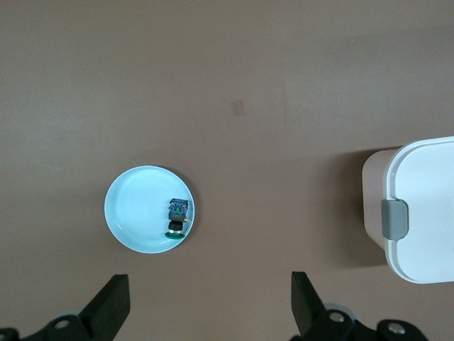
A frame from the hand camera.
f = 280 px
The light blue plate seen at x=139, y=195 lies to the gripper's left.
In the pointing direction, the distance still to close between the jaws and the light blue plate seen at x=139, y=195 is 411mm.
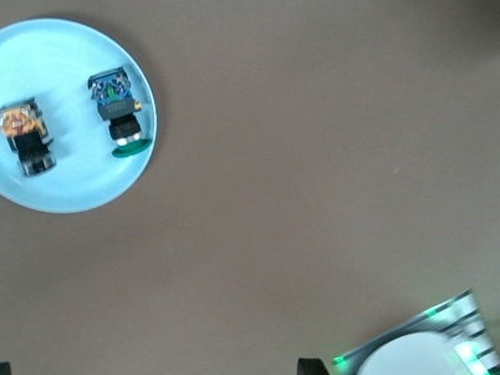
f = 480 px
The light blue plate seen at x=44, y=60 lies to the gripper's left.
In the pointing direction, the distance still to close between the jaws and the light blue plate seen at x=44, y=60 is 289mm.
